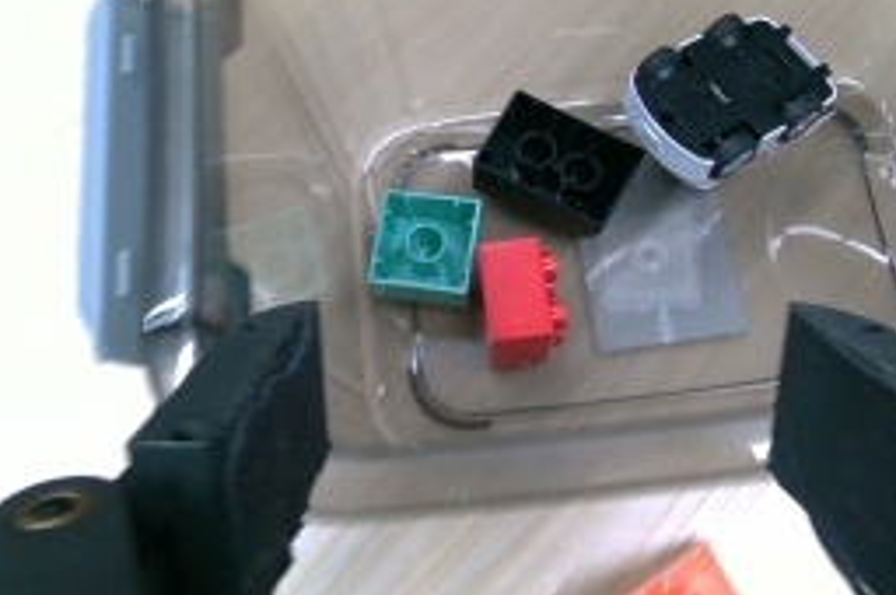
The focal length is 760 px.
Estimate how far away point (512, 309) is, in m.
0.224
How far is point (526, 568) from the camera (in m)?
0.238
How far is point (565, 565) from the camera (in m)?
0.238
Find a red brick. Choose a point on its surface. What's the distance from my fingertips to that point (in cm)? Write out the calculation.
Where the fingertips would meet: pixel (550, 369), depth ≈ 11.4 cm
Red brick: pixel (516, 299), depth ≈ 22.6 cm
Ahead = object depth - fingertip depth = 22.6 - 11.4 = 11.2 cm
Right of the fingertips ≈ -0.1 cm
Down from the fingertips ≈ -1.3 cm
Total distance = √(ahead² + right² + down²) = √(11.2² + (-0.1)² + (-1.3)²) = 11.3 cm
